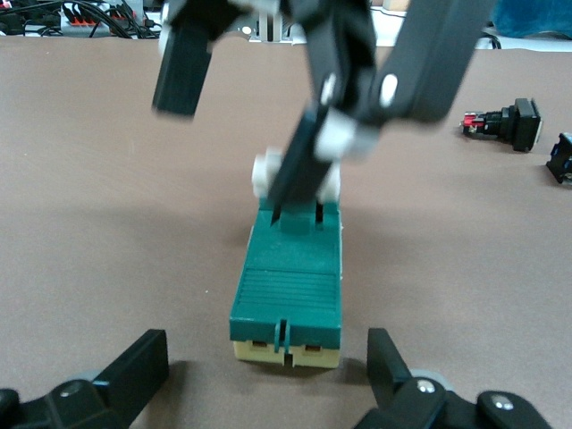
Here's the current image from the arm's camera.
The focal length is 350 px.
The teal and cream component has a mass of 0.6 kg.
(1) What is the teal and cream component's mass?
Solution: 0.6 kg
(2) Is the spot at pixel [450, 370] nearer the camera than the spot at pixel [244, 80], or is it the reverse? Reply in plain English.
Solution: the spot at pixel [450, 370]
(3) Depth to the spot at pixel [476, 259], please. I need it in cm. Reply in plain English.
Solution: Approximately 20.3 centimeters.
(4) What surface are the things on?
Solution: A plain brown tabletop
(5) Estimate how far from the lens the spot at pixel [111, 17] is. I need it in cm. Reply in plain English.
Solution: Close to 68.3 centimeters.
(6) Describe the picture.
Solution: A black robot arm reaches over a teal and cream component on a brown table, with small black parts to the right and gripper fingers at the bottom edge.
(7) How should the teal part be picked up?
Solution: Grip it gently by its sides
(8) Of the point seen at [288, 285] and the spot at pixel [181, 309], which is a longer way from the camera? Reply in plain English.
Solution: The spot at pixel [181, 309] sits farther back.
